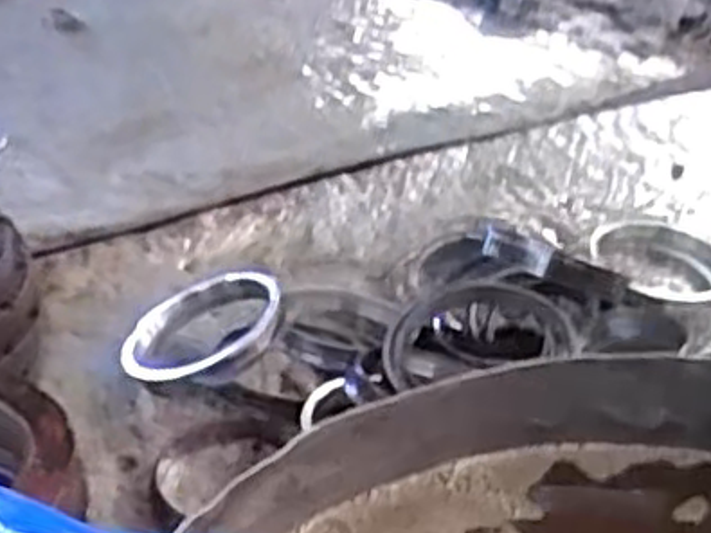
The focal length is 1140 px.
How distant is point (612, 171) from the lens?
5.060 feet

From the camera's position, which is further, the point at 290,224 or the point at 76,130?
the point at 76,130

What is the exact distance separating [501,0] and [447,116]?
0.400 meters

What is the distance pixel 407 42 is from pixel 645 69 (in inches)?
15.97

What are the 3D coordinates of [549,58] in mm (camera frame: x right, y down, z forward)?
(327, -349, 1921)

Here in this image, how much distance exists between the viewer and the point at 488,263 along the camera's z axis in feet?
3.978

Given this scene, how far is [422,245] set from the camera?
1.382 m

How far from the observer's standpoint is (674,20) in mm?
2002

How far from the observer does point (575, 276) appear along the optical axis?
1165mm

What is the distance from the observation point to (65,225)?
4.712 ft

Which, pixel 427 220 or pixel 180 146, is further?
pixel 180 146

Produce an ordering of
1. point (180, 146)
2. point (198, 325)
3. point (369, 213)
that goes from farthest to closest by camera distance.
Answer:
point (180, 146) > point (369, 213) > point (198, 325)

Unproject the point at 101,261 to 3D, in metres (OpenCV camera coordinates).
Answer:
(-0.293, -0.005, 1.336)

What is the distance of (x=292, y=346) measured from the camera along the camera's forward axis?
1198 mm

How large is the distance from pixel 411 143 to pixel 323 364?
1.831 feet

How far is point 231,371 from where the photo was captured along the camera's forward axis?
116.4cm

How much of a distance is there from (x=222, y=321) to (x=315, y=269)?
0.484 feet

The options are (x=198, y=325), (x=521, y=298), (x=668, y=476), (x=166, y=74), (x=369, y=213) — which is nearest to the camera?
(x=668, y=476)

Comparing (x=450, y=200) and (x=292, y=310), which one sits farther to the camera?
(x=450, y=200)

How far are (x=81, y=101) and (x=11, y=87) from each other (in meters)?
0.124

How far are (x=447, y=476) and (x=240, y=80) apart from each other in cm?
126.7

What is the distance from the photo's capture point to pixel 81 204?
4.884 ft

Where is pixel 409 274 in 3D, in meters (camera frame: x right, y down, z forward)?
(0.064, 0.010, 1.351)
